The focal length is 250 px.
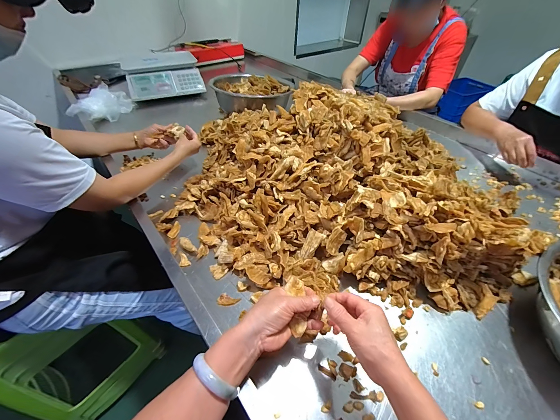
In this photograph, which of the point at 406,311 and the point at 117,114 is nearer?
the point at 406,311

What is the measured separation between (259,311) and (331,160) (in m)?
0.42

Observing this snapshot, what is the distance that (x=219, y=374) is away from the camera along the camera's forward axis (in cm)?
29.6

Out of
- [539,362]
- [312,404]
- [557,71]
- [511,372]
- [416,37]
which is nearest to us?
[312,404]

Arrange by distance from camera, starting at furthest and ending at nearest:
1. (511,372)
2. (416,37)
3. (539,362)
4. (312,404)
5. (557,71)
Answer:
(416,37), (557,71), (539,362), (511,372), (312,404)

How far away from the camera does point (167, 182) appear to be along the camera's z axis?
73.7cm

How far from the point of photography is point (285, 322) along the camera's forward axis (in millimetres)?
332

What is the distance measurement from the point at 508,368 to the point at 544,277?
0.545 ft

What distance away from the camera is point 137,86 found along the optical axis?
42.71 inches

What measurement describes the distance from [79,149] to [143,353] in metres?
0.73

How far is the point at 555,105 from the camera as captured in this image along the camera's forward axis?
2.513 feet

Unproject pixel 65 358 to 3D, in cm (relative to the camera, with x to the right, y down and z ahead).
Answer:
(-76.0, 52.8, 87.4)

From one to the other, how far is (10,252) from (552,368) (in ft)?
3.42

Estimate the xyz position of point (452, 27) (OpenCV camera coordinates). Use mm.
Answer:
(702, -745, 1003)

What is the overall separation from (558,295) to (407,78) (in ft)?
3.62

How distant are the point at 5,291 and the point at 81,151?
0.43 m

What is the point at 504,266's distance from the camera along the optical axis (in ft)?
1.62

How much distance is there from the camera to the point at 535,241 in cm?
44.7

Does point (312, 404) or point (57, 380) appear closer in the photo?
point (312, 404)

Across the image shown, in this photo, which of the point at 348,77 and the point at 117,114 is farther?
the point at 348,77

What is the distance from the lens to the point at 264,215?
1.804 ft

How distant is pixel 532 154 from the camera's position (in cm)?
72.0

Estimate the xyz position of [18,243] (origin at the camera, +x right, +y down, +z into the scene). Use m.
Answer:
(-0.490, 0.063, 0.461)
